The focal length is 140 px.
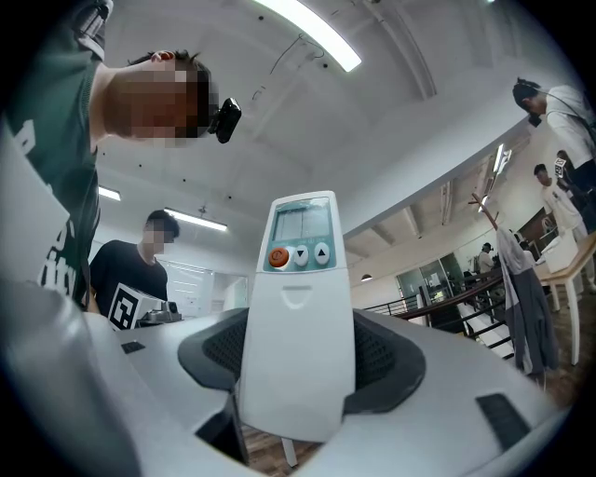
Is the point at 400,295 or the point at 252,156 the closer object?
the point at 252,156

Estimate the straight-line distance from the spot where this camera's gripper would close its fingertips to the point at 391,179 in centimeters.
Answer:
208.7

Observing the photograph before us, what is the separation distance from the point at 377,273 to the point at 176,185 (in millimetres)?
8188

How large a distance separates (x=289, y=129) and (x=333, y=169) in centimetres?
107.6

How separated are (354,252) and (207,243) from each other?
568.6cm

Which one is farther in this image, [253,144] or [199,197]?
[199,197]

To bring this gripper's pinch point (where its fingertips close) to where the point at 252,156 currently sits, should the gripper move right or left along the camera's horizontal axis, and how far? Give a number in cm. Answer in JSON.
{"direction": "left", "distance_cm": 83.0}

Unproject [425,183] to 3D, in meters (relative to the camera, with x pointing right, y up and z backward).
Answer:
(1.449, 0.629, -1.217)

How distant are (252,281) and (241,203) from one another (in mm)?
2120

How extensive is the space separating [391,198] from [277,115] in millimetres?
2106

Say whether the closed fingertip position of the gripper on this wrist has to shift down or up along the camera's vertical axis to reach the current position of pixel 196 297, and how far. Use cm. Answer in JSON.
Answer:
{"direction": "down", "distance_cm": 130.9}

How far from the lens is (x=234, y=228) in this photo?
383.5 cm

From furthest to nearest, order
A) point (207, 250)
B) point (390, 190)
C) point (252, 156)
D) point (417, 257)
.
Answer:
point (417, 257)
point (207, 250)
point (252, 156)
point (390, 190)

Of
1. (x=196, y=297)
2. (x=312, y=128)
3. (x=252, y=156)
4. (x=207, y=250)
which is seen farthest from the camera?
(x=207, y=250)

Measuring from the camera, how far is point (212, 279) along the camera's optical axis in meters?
3.091

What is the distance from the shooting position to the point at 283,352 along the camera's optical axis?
0.215ft

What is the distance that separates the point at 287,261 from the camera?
0.309 feet

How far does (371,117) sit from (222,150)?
2678 mm

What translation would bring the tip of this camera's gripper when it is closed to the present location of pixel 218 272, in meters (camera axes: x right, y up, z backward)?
(-2.005, -0.816, -3.133)

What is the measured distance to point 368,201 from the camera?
5.859 ft

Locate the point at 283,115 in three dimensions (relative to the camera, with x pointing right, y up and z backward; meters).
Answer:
(-0.228, 1.952, -1.824)

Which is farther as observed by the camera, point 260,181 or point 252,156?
point 260,181

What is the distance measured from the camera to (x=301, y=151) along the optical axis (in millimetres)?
2403

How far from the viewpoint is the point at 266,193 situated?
308.9 cm

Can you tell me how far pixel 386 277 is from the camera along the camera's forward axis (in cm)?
603.9

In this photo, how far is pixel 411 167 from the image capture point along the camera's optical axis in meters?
1.376

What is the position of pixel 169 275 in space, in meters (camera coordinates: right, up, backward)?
(-2.925, -0.843, -2.479)
